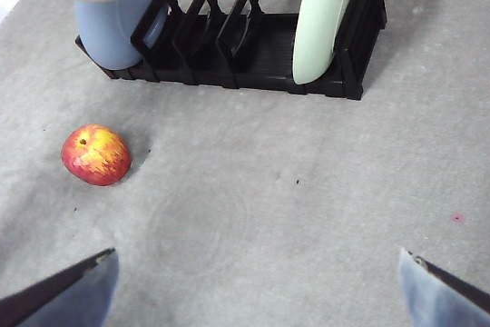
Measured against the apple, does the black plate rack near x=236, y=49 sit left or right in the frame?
right
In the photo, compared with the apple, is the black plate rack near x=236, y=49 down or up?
up
